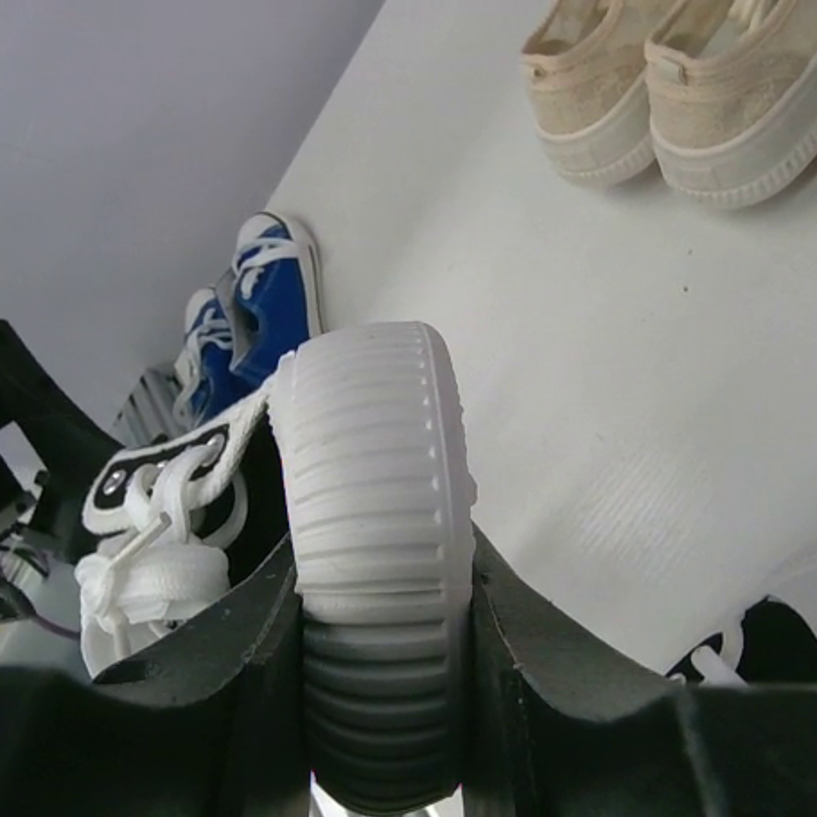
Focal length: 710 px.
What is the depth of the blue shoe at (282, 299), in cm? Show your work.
Physical size ≈ 7.8 cm
Opposite edges: (233, 299), (316, 300)
Size in pixels = sqrt((316 - 233)^2 + (300 - 299)^2) = 83 px
Distance from the camera = focal length * physical size / size in pixels = 710 * 7.8 / 83 = 66.7 cm
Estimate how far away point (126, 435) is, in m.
0.894
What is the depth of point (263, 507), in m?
0.185
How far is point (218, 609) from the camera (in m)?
0.093
